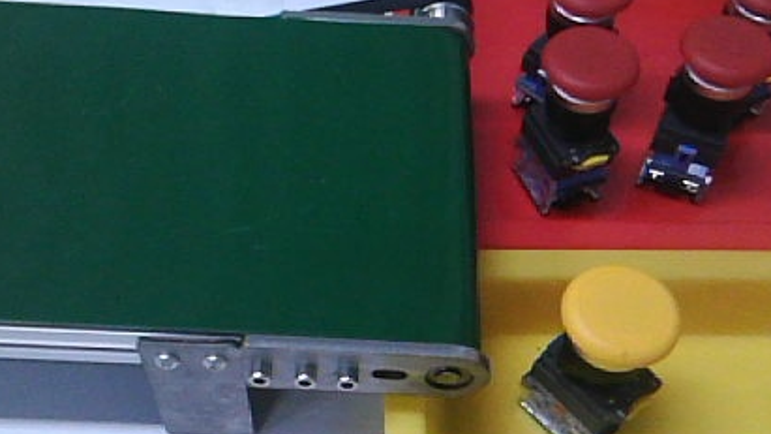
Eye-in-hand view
Question: What's the camera depth reading for the red button at <588, 61>?
(a) 20 centimetres
(b) 36 centimetres
Answer: (b)

Question: Does a 8 centimetres opening suffice to grasp the red button at <588, 61> across its width?
(a) No
(b) Yes
Answer: (b)

